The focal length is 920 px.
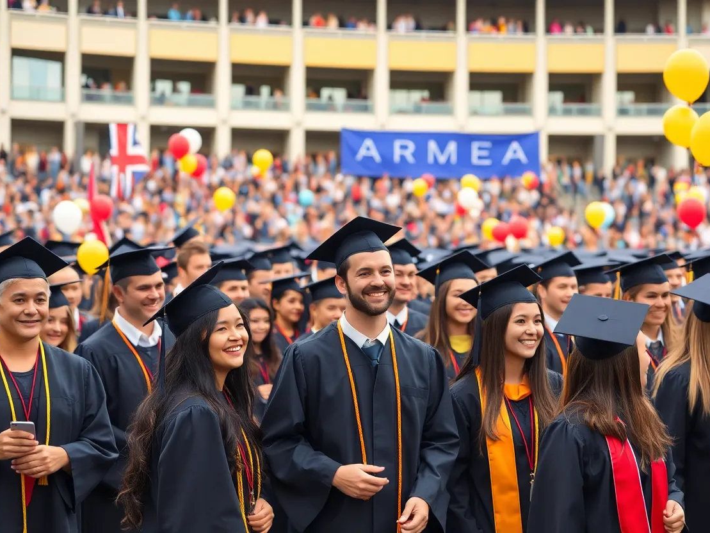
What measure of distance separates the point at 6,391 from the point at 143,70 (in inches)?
1324

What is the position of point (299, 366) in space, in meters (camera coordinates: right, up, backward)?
(-0.25, -0.45, -4.12)

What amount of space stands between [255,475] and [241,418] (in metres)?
0.25

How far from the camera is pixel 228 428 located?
3.77 metres

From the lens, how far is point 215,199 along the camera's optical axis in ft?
49.5

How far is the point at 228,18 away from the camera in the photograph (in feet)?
128

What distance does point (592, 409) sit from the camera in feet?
11.5

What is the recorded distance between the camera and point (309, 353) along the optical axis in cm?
414

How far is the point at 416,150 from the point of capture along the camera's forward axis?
21444mm

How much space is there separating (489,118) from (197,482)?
117 ft

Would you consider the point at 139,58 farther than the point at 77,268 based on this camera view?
Yes

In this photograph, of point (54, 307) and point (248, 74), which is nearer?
point (54, 307)

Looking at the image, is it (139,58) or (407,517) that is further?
(139,58)

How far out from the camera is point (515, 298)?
4671 millimetres

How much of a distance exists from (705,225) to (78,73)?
79.4 ft

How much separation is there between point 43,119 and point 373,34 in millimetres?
13541

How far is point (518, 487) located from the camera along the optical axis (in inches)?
172

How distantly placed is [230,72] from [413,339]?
34.7 m

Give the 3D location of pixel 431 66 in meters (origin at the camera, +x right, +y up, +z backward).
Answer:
(3.17, 8.31, -38.23)

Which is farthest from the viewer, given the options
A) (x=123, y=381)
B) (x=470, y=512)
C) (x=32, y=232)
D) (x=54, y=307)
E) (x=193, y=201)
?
(x=193, y=201)

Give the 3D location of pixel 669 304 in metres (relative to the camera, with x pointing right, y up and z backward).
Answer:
(2.14, -0.26, -6.24)

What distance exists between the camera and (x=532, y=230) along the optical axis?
20583 millimetres

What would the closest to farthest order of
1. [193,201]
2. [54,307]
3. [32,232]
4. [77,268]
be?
[54,307]
[77,268]
[32,232]
[193,201]
